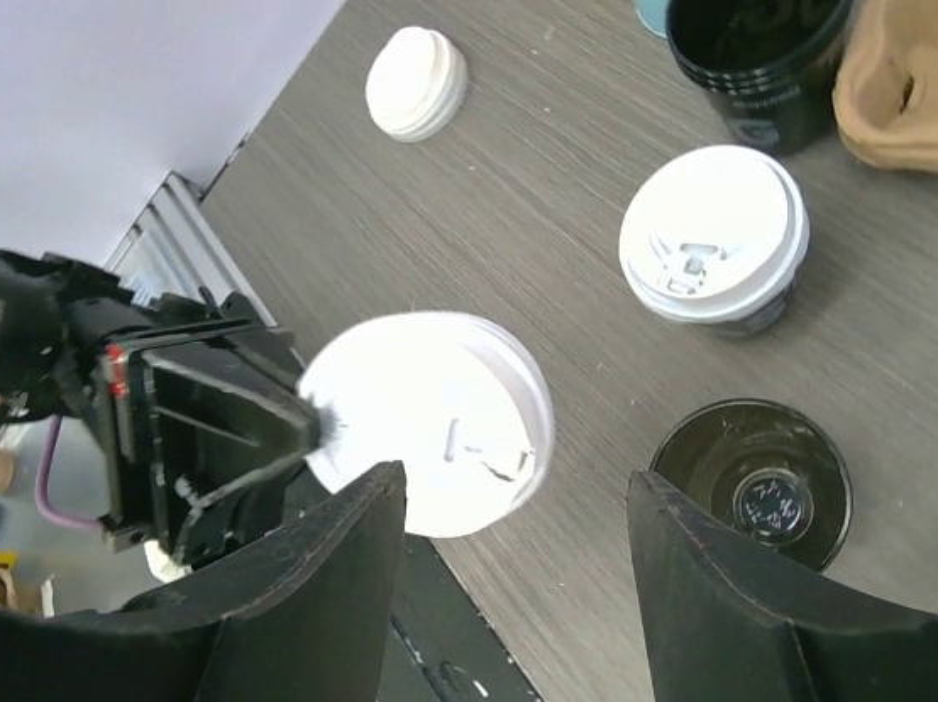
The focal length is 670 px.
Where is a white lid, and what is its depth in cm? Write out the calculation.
Position in the image: (439, 393)
Opposite edges: (326, 437), (550, 411)
Apparent size = sqrt((550 - 326)^2 + (437 - 411)^2) = 226 px
Real size: about 8.0 cm
Depth = focal length * real size / apparent size = 670 * 8.0 / 226 = 23.7 cm
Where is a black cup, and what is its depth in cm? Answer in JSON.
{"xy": [769, 34], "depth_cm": 38.8}
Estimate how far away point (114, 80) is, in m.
0.64
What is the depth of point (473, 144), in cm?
52.9
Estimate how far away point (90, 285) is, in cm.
34.7
